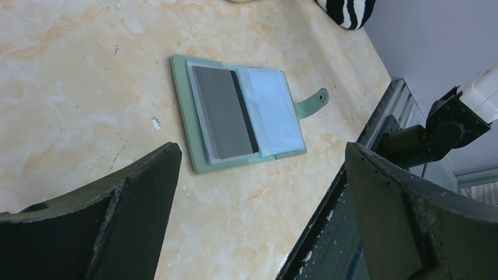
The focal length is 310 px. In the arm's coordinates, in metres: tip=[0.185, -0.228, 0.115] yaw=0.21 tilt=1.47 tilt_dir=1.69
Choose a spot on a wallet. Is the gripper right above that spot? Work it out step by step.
Wallet: at (242, 115)
Going straight down, the gripper lands at: (161, 197)
Error right in the image ≈ 0.061 m
Error up in the image ≈ 0.089 m
Image right, in the arm's axes = (cos(yaw), sin(yaw)) = (cos(0.21), sin(0.21)) = (0.978, 0.208)
Image up, in the arm's axes = (-sin(yaw), cos(yaw)) = (-0.208, 0.978)
Move = error right × image right + error up × image up = 0.061 × (0.978, 0.208) + 0.089 × (-0.208, 0.978) = (0.041, 0.100) m
Target = tip + move = (0.185, -0.228) + (0.041, 0.100) = (0.226, -0.128) m
Distance to move = √(0.041² + 0.100²) = 0.108 m
Lined up (within 0.02 m)? 0.108 ≥ 0.02, so no
